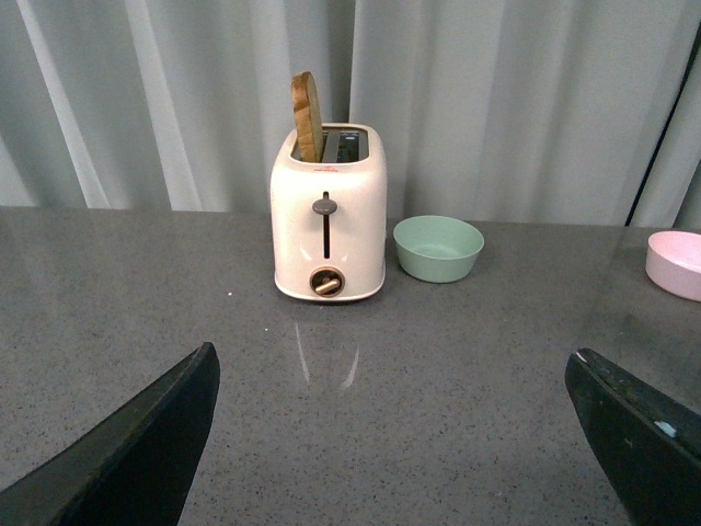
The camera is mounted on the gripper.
fingertip closer (the brown slice near [305, 101] or the toaster near [326, 203]): toaster
